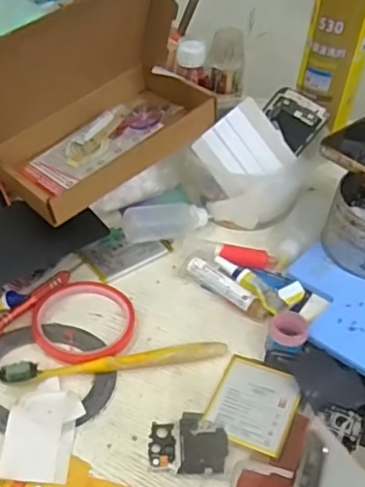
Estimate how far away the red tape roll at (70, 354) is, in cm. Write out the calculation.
Edges: (30, 322), (136, 322)
Real size ≈ 9.3 cm
Size in the image = 136 - 30 = 106 px
Focal length ≈ 550 px
Depth = focal length * real size / size in the image = 550 * 9.3 / 106 = 48.3 cm
